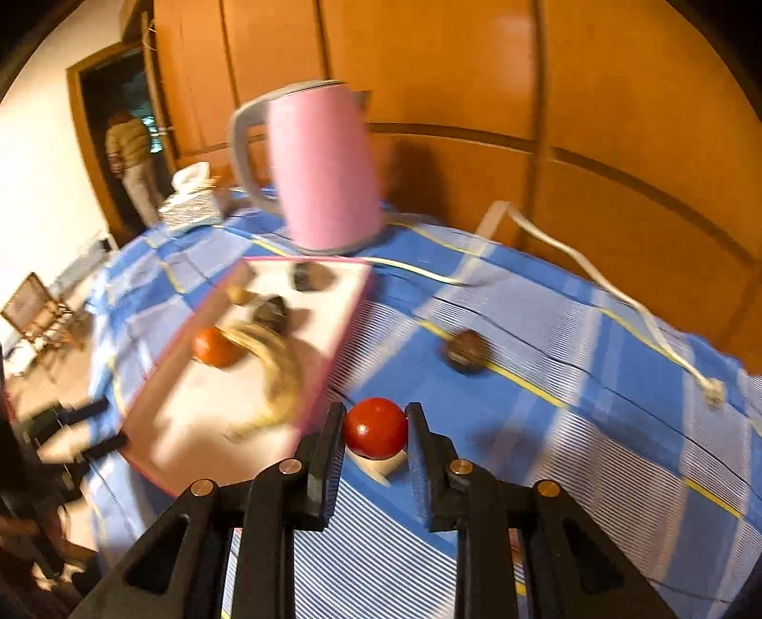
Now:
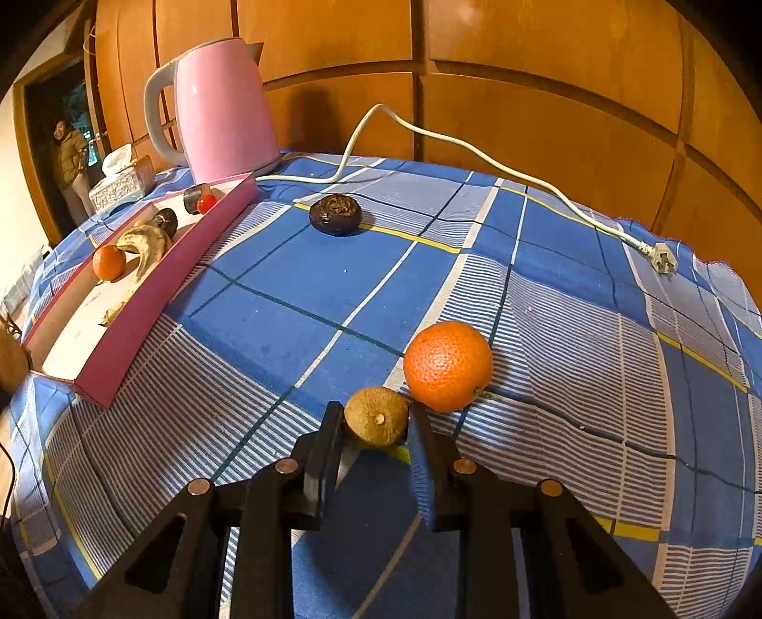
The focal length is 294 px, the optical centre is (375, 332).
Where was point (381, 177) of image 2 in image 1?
[496, 281]
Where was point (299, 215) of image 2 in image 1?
[428, 341]
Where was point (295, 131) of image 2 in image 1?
[395, 185]
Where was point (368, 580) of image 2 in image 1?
out of view
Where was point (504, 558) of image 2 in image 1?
on the gripper
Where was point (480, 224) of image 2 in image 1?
[583, 371]
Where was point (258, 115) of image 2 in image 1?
[367, 181]
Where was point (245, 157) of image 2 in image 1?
[351, 227]
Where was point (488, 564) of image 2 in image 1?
on the gripper
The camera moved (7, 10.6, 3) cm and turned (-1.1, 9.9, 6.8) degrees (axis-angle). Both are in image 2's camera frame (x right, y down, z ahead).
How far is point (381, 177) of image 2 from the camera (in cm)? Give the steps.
Match in image 1: (496, 281)
Lens distortion: too large to triangulate
Depth by eye ≈ 32.3 cm
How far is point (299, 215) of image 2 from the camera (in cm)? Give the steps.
Match in image 1: (428, 341)
Lens distortion: too large to triangulate
Depth by eye ≈ 25.0 cm
